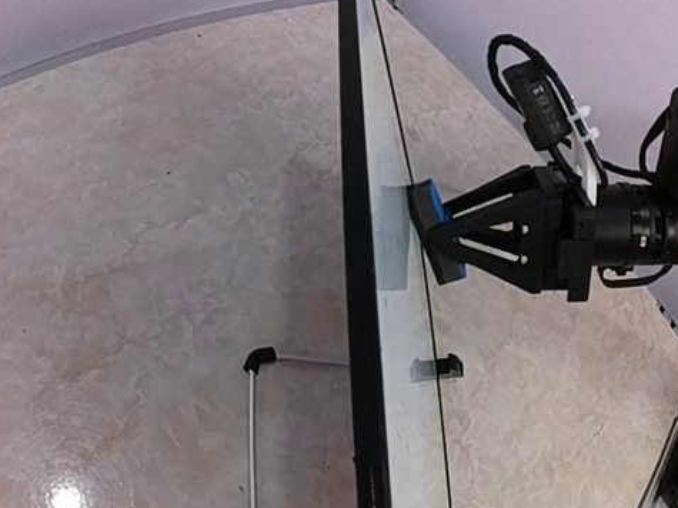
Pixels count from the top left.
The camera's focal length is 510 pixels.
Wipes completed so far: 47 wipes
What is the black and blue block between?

The black and blue block is between the black gripper's fingers and the upright white board.

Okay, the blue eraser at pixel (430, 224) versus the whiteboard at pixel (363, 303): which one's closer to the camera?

The whiteboard.

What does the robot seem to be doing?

It seems to be wiping a whiteboard with an eraser.

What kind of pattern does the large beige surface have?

A marbled, stone-like pattern

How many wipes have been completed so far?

47 wipes have been completed so far.

